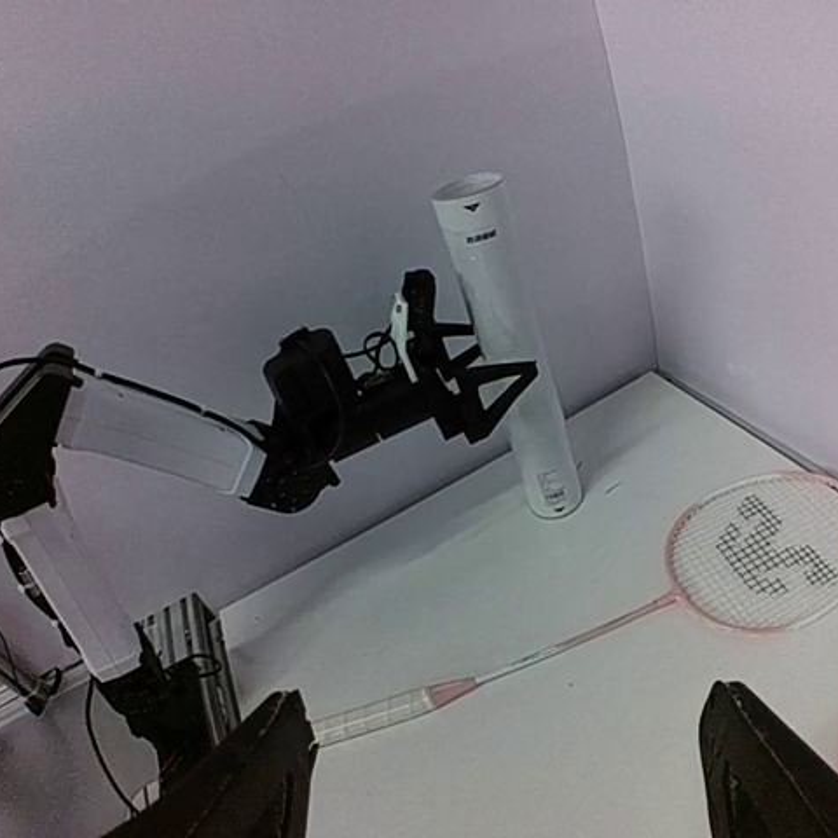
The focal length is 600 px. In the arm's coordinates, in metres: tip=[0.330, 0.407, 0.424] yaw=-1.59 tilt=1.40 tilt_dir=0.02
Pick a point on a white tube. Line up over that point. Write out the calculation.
White tube: at (472, 210)
Going straight down, the gripper lands: below the picture
Offset right in the picture ≈ -0.035 m
Offset up in the picture ≈ 0.444 m
Picture right, in the arm's axes = (cos(yaw), sin(yaw)) = (cos(-1.59), sin(-1.59)) = (-0.019, -1.000)
Picture up, in the arm's axes = (-sin(yaw), cos(yaw)) = (1.000, -0.019)
Move = offset right × picture right + offset up × picture up = -0.035 × (-0.019, -1.000) + 0.444 × (1.000, -0.019) = (0.445, 0.027) m
Target = tip + move = (0.330, 0.407) + (0.445, 0.027) = (0.775, 0.434) m
Length of the move = √(0.445² + 0.027²) = 0.446 m
Already lined up (within 0.02 m)? 0.446 ≥ 0.02, so no
